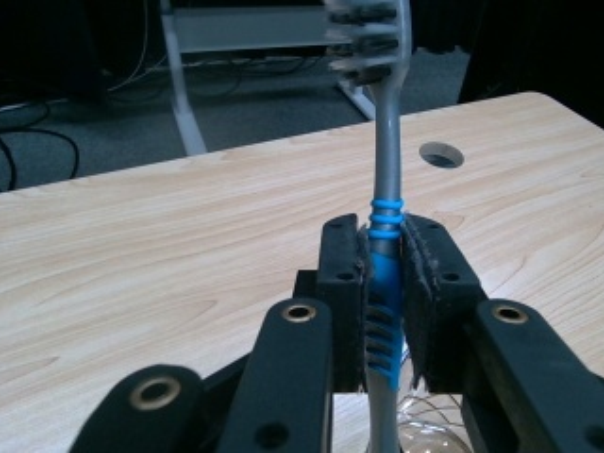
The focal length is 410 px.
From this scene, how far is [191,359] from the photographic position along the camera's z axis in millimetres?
265

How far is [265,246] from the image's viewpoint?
334 millimetres

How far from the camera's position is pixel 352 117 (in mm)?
1749

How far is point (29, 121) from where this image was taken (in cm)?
160.4

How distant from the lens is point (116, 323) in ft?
0.924

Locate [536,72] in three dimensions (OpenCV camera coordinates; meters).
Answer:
(0.663, -0.435, 1.095)

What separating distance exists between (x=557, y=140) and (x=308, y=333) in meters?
0.527

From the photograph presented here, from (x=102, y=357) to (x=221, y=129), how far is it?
4.774 ft

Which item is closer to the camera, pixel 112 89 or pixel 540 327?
pixel 540 327

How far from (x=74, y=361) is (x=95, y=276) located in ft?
0.216

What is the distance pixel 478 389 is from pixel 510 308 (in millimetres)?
16

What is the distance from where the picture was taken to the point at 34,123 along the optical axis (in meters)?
1.589

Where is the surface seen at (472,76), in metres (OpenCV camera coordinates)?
(0.579, -0.509, 1.337)

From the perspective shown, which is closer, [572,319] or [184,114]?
[572,319]

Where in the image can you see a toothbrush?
(385, 189)

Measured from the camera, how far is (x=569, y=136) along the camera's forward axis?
48.3 cm

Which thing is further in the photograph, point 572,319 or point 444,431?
point 572,319

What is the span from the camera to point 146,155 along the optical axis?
58.87 inches
